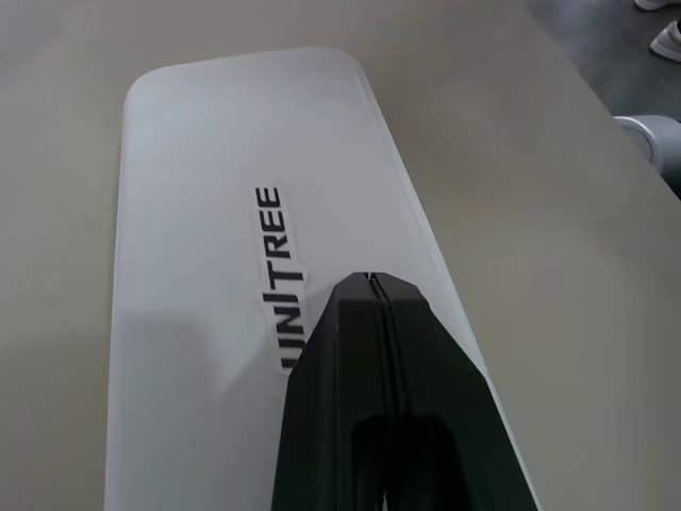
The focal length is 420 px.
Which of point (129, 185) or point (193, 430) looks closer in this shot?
point (193, 430)

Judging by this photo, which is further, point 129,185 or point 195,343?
point 129,185

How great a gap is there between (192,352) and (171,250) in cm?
2.9

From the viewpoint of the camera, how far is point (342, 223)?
11.4 cm

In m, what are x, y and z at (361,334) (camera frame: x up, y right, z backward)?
(-0.012, 0.004, -0.067)

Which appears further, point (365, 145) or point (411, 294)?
point (365, 145)

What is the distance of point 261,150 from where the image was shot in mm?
128

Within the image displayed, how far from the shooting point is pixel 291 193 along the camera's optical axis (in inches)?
4.70

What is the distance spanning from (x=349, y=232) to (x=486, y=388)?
6.0 cm

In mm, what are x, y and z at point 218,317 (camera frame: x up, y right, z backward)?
(-14, -28, -100)

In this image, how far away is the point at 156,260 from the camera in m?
0.11

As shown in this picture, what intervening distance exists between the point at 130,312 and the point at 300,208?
51 mm

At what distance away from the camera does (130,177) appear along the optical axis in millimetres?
123

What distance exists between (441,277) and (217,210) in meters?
0.06

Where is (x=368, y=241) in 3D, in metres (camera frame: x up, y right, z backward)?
(0.005, 0.008, -0.110)

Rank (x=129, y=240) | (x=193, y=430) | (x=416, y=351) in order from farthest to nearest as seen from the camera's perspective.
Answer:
(x=129, y=240), (x=193, y=430), (x=416, y=351)

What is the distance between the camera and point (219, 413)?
0.09 m

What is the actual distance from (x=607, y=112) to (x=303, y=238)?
15.5cm

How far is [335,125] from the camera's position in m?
0.13

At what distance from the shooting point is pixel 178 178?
122 mm

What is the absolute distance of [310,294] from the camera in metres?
0.10

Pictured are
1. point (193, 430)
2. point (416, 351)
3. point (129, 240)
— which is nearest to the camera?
point (416, 351)
